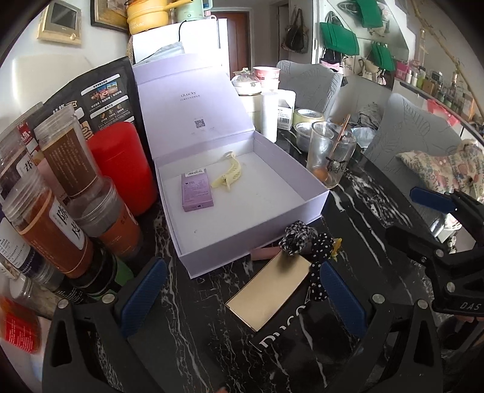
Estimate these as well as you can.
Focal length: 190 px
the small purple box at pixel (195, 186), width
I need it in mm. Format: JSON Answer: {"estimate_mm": 50}
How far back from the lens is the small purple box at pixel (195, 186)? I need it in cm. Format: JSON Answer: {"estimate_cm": 31.6}
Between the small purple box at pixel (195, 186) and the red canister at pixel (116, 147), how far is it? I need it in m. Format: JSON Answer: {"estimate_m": 0.151}
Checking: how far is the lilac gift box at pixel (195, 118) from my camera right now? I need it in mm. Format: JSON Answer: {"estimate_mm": 347}
